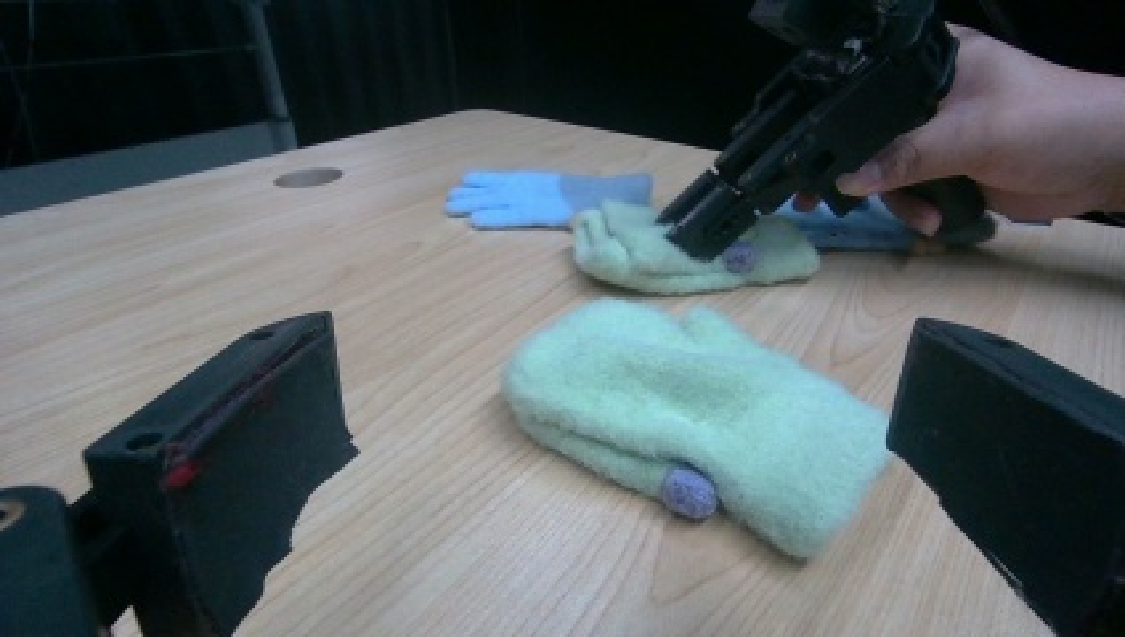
To crop the pale green mitten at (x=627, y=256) out of the photo while keeping the sock at (x=651, y=391), which edge should you trim from: bottom or top?
Top.
If the pale green mitten were picked up and set down right beside the sock at (x=651, y=391), would it have moved mostly toward the camera or away from the camera?
Toward the camera.
